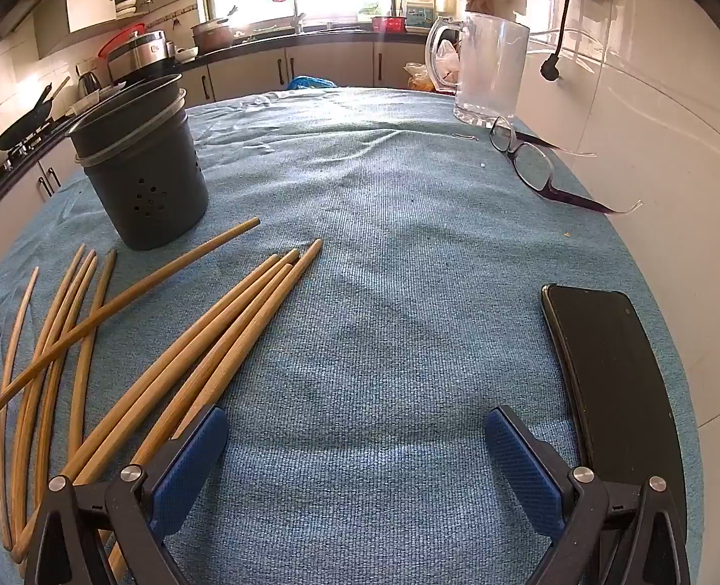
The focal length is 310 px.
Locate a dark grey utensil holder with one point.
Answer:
(146,171)

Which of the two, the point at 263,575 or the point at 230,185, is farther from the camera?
the point at 230,185

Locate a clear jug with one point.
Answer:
(489, 66)

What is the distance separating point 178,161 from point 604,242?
30.2 cm

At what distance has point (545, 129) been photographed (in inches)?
18.57

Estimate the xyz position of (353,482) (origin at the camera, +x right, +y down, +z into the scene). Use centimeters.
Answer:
(-0.2, 6.5, 9.2)

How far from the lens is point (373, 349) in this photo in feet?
0.418

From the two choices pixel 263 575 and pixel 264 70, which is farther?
pixel 264 70

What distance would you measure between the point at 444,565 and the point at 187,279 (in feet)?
0.590

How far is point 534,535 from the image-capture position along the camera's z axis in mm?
73

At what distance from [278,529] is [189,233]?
7.03 inches

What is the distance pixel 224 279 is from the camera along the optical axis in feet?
0.501

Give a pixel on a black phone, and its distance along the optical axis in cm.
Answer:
[609, 373], 10.7 cm

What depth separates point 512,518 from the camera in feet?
0.259

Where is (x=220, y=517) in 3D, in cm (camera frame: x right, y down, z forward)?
(-5.0, 7.9, 8.0)

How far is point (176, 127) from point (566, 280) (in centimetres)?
24.6

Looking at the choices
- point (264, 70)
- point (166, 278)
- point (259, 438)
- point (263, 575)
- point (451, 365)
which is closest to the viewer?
point (263, 575)

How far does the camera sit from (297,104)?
1.169ft

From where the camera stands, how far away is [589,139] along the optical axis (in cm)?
34.5

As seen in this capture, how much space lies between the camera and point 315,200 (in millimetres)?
196
